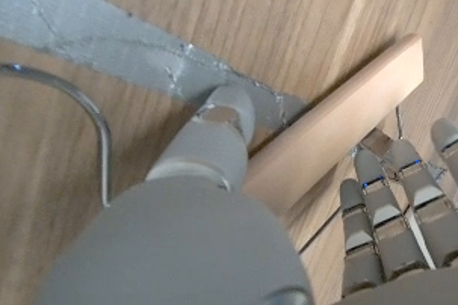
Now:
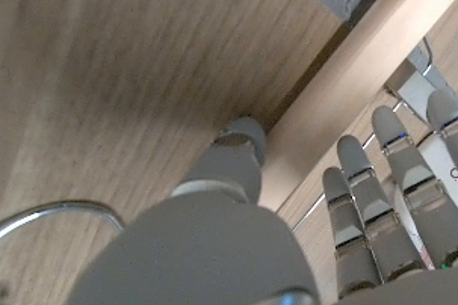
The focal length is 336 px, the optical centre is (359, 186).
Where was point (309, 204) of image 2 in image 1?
hidden
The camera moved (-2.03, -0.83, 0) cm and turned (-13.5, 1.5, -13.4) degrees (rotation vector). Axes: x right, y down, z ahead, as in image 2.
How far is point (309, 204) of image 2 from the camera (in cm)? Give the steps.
In image 1: hidden, so can't triangulate
Estimated depth ≈ 25.3 cm
